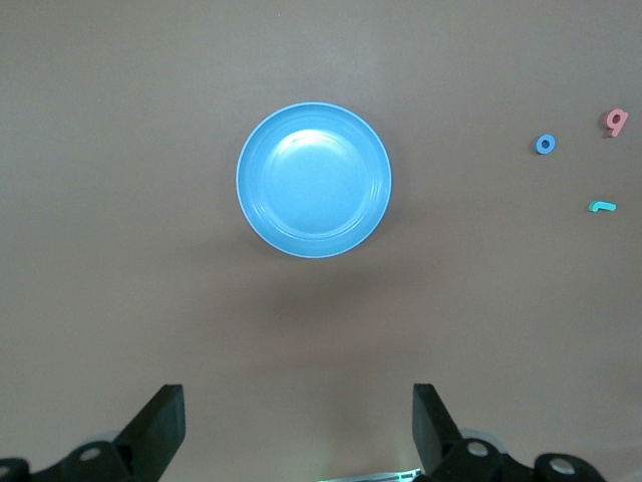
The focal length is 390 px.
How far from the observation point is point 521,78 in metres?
0.493

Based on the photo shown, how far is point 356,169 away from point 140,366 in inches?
16.82

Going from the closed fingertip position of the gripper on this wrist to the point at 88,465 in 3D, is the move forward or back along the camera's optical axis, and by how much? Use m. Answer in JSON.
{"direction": "back", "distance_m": 0.066}

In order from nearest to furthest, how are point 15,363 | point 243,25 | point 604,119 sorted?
point 243,25 → point 604,119 → point 15,363

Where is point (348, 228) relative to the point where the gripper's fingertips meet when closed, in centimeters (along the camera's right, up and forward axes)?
(4.3, 8.5, 35.6)

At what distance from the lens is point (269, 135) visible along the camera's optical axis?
48.9 centimetres

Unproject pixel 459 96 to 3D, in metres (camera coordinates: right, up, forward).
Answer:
(0.174, 0.190, 0.496)

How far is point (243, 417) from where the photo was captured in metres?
0.604

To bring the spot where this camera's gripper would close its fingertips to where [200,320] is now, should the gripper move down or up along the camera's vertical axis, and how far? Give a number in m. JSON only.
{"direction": "down", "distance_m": 0.047}

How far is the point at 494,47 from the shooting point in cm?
48.3

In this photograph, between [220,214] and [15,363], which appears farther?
[15,363]

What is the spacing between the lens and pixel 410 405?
23.91 inches

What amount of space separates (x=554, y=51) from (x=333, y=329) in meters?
0.468

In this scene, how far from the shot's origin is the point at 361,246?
1.776 feet

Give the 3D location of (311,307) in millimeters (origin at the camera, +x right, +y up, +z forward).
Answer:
(-18, -90, 561)

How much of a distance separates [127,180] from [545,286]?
60.2 centimetres

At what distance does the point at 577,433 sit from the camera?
0.631 metres

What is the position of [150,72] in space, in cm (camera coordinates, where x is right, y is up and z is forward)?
(-21.4, 21.3, 47.7)

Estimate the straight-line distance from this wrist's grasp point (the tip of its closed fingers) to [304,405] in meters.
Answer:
0.476

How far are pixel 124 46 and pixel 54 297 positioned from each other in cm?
35.4

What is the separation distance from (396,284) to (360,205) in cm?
12.9

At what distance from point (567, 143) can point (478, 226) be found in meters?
0.157

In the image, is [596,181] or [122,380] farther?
[122,380]

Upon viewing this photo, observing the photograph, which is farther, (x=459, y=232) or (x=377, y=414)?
(x=377, y=414)

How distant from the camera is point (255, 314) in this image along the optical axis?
56.1 cm

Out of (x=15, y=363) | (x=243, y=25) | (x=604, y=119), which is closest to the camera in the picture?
(x=243, y=25)

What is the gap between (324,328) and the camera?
570 millimetres
